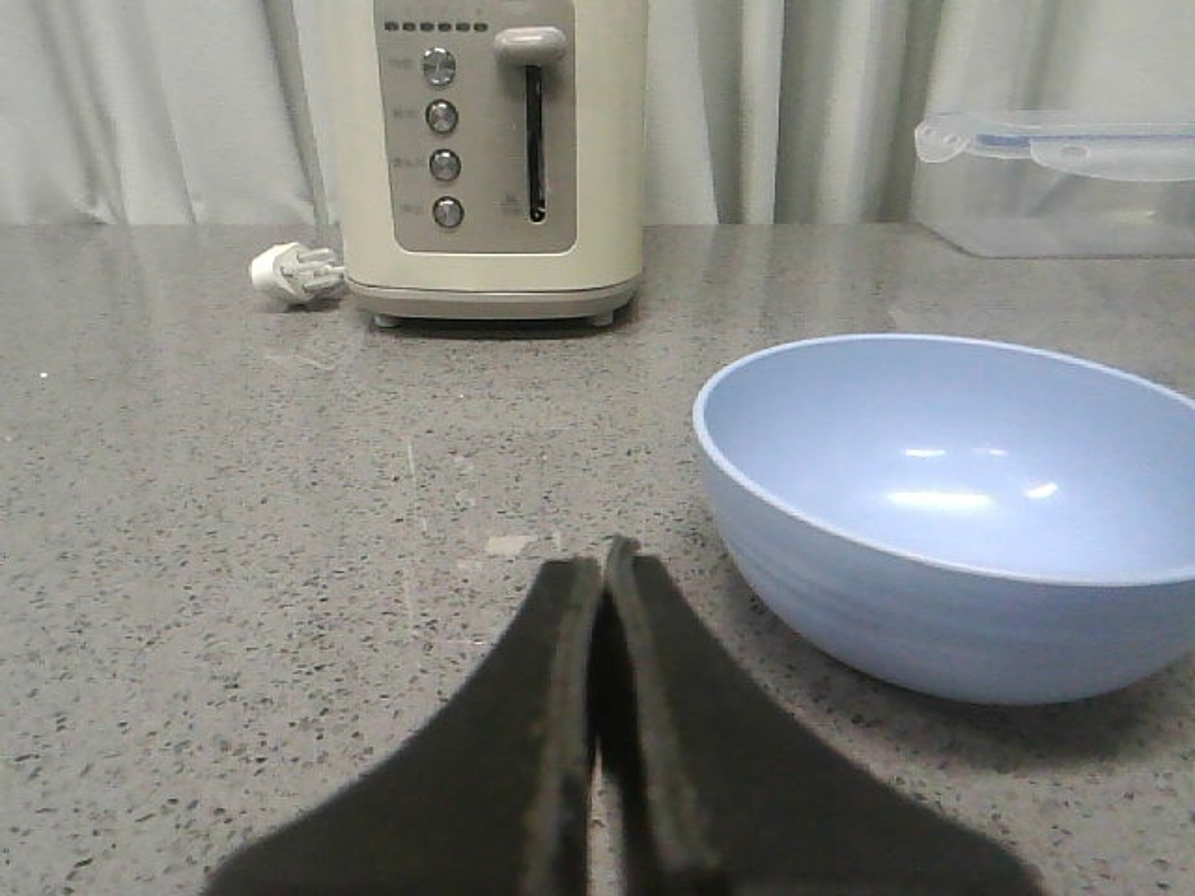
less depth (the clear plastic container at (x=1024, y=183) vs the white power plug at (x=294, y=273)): the white power plug
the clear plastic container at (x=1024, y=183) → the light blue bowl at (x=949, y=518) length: 14.4 inches
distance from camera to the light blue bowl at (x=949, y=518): 11.0 inches
